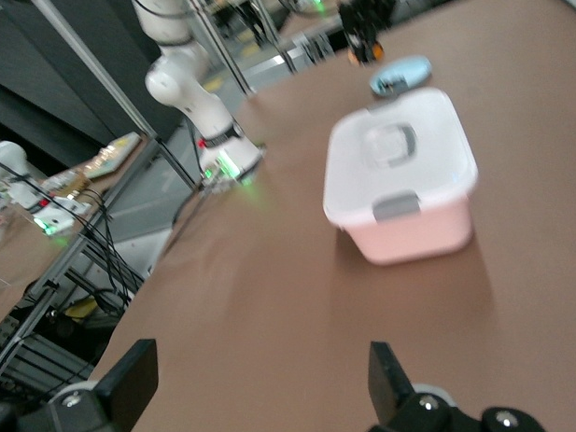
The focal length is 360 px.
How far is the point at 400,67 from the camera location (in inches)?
45.38

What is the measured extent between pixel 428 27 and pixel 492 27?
285 mm

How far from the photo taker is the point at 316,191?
3.044 ft

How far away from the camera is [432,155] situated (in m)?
0.57

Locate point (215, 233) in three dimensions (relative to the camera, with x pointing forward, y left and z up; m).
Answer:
(1.016, 0.204, -0.050)

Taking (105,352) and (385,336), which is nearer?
(385,336)

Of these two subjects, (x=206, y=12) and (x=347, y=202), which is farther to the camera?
(x=206, y=12)

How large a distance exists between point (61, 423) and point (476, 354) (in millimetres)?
516

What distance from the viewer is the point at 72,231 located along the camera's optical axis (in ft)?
4.65

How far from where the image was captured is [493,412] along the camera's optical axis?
0.321 ft

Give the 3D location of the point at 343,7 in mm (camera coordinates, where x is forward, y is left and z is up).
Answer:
(727, -112, 421)

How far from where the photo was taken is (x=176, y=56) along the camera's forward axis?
958mm

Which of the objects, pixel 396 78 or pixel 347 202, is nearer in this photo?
pixel 347 202

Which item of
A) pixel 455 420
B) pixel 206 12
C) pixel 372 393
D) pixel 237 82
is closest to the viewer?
pixel 455 420

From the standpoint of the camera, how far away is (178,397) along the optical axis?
66.8 cm

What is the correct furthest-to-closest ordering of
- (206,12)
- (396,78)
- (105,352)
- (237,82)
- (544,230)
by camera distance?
(237,82) > (206,12) > (396,78) > (105,352) > (544,230)

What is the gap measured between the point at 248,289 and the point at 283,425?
0.989 feet

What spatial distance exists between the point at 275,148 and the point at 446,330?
83.8 centimetres

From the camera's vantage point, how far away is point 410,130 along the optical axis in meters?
0.65

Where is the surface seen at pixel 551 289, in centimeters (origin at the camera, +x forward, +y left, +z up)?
(49.4, -36.6, -10.3)

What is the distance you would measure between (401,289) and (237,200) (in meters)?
0.62

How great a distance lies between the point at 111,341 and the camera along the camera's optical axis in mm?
888

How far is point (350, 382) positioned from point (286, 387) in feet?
0.36
